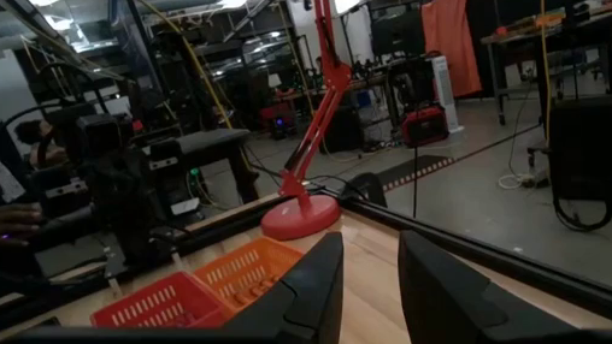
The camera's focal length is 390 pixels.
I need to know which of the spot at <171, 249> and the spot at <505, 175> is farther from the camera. The spot at <505, 175>
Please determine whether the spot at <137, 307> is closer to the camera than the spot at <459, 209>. Yes
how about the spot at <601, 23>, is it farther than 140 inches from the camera No
